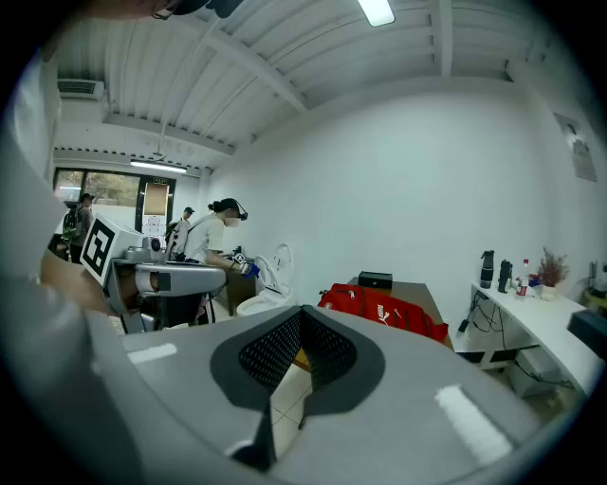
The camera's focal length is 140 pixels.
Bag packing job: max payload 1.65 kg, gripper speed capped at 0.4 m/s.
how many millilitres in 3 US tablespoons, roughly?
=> 3 US tablespoons is about 44 mL.
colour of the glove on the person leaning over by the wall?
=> blue
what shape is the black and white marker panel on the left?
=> square
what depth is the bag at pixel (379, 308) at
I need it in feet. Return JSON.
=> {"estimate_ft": 1.6}
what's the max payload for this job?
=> The max payload is 1.65 kg.
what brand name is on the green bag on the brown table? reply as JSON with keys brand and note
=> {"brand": "Puma", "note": "the bag is red, not green"}
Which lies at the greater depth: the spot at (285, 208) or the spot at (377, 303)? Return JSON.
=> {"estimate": "spot at (285, 208)"}
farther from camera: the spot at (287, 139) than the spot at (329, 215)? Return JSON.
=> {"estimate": true}
